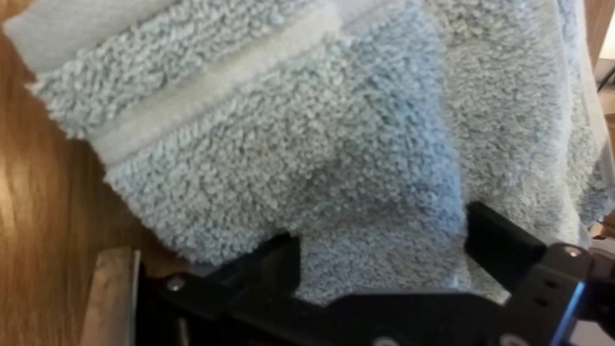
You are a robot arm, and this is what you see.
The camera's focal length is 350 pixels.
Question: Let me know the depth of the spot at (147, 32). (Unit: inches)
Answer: Around 4 in

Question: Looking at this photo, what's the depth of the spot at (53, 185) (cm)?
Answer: Around 10 cm

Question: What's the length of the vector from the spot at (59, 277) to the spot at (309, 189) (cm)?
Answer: Around 9 cm

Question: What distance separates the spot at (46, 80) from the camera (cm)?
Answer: Around 9 cm

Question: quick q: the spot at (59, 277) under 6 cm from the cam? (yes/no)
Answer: No

